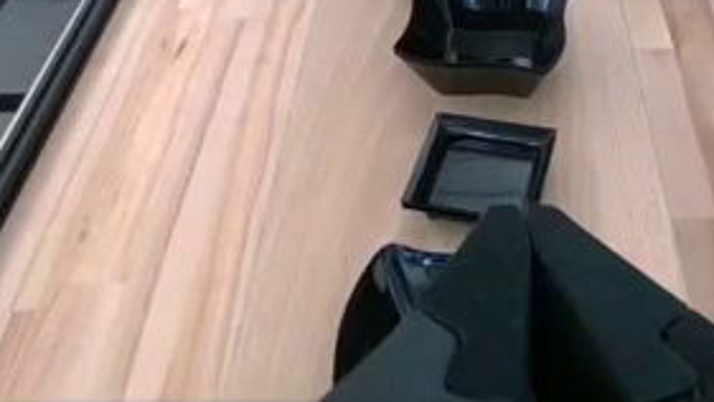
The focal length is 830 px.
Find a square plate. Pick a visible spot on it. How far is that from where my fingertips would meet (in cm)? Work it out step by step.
Where the fingertips would meet: pixel (530, 251), depth ≈ 11.0 cm
Square plate: pixel (484, 159), depth ≈ 39.8 cm
Ahead = object depth − fingertip depth = 39.8 − 11.0 = 28.8 cm
Right of the fingertips ≈ 0.4 cm
Down from the fingertips ≈ 0.6 cm
Distance = √(ahead² + right² + down²) = √(28.8² + 0.4² + 0.6²) = 28.8 cm
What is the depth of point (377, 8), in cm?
52.5
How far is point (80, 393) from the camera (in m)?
0.498
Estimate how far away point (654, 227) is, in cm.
38.3
